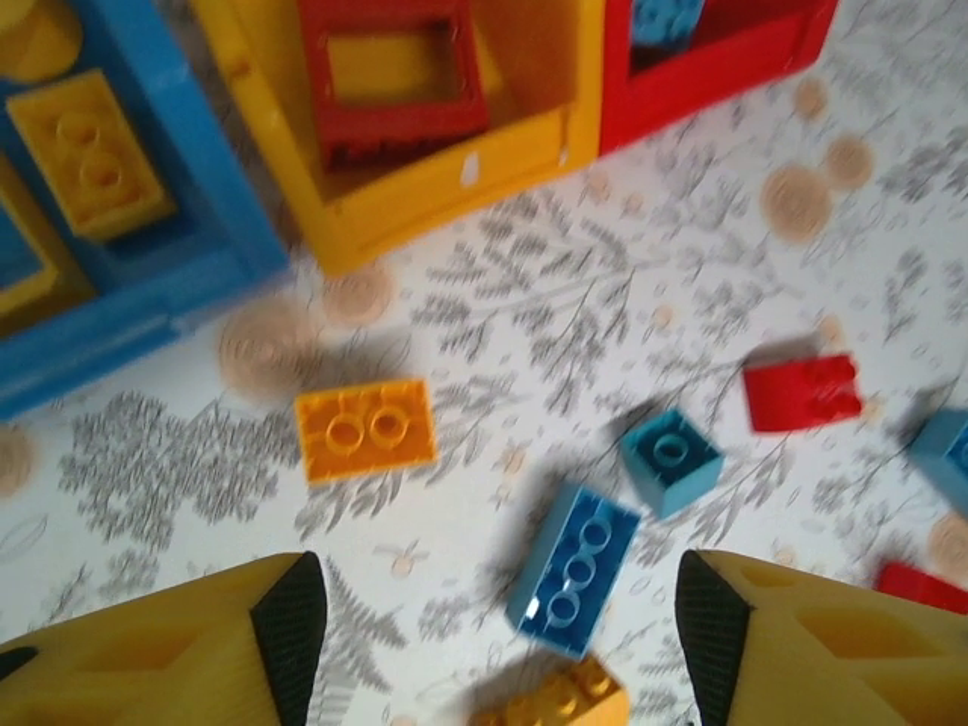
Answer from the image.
Is the blue bin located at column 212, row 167 beyond where the jaws end up after a 4.1 cm advance along their pointing direction? Write 1 for yes and 0 for no. 1
Left of the end effector or right of it, where's the orange flat brick located at column 363, row 428? left
Please find the distance between the small blue brick located at column 673, row 459 and the gripper's fingertips. Roughly is fine. approx. 18 cm
Is my hand nearer to the red brick located at column 803, row 394 or to the long blue plastic brick located at column 575, row 567? the long blue plastic brick
Estimate the left/right move needed to align the gripper with the blue bin. Roughly is fine. left: 7 cm
Robot, how far forward along the tool axis is the orange flat brick located at column 363, row 428 from your fingertips? Roughly is fine. approx. 11 cm
